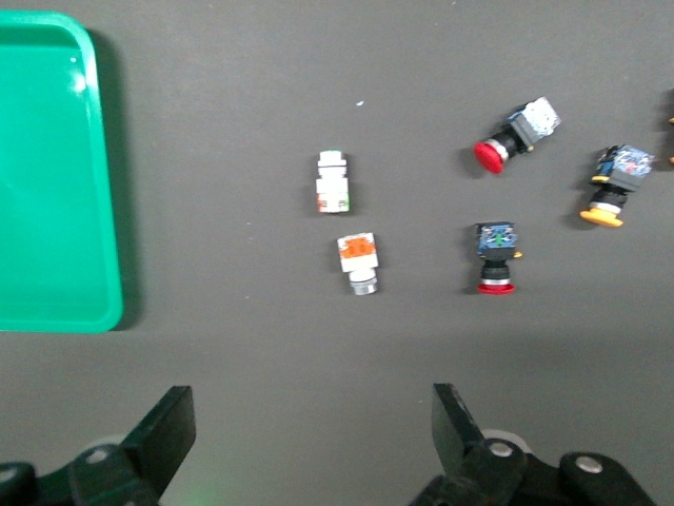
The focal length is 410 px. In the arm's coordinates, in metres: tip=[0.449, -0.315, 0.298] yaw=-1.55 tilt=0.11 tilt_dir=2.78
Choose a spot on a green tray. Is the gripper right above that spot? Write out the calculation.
Green tray: pixel (59, 268)
Where the gripper would land: (342, 261)
Gap right in the image ≈ -0.330 m
Gap up in the image ≈ -0.002 m
Image right, in the arm's axes = (cos(yaw), sin(yaw)) = (cos(-1.55), sin(-1.55)) = (0.021, -1.000)
Image up, in the arm's axes = (-sin(yaw), cos(yaw)) = (1.000, 0.021)
Move = gap right × image right + gap up × image up = -0.330 × (0.021, -1.000) + (-0.002) × (1.000, 0.021) = (-0.009, 0.330) m
Goal = tip + move = (0.449, -0.315) + (-0.009, 0.330) = (0.440, 0.015) m
Distance to move = √((-0.009)² + 0.330²) = 0.330 m
Lined up (within 0.02 m)? 0.330 ≥ 0.02, so no
